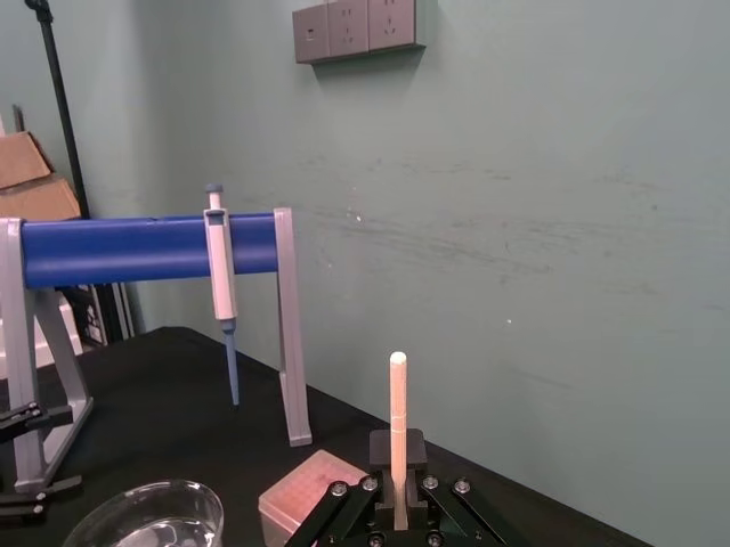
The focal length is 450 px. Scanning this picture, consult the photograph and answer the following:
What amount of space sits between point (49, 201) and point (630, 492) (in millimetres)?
1831

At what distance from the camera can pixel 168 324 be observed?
1.552 metres

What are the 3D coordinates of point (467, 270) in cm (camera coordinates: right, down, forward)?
(16.6, -1.7, 76.5)

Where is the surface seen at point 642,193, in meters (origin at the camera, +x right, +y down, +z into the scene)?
(0.354, -0.114, 0.578)

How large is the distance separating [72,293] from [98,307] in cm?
18.0

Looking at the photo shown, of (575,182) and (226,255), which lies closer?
(226,255)

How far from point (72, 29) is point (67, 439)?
4.869 feet

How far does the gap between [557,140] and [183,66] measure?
3.110 feet

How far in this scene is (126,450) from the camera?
52.9 cm

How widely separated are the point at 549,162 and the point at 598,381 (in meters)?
0.334

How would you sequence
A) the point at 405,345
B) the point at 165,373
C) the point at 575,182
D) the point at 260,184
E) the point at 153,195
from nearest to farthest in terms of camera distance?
the point at 575,182 < the point at 165,373 < the point at 405,345 < the point at 260,184 < the point at 153,195

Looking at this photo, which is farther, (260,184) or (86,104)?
(86,104)

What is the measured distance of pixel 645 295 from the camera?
0.605 metres

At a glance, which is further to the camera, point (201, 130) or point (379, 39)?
point (201, 130)

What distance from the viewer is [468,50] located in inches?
26.46

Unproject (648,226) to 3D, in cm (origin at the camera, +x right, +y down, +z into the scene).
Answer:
(36.5, -7.1, 58.3)

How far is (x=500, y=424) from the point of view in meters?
0.800

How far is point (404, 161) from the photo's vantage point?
31.05 inches

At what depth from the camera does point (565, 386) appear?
70.8 cm

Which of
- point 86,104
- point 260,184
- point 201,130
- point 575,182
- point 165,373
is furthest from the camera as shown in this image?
point 86,104

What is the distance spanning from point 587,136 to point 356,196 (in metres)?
0.422

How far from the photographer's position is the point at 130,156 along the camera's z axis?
1.410 meters

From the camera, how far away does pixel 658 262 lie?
0.585 m
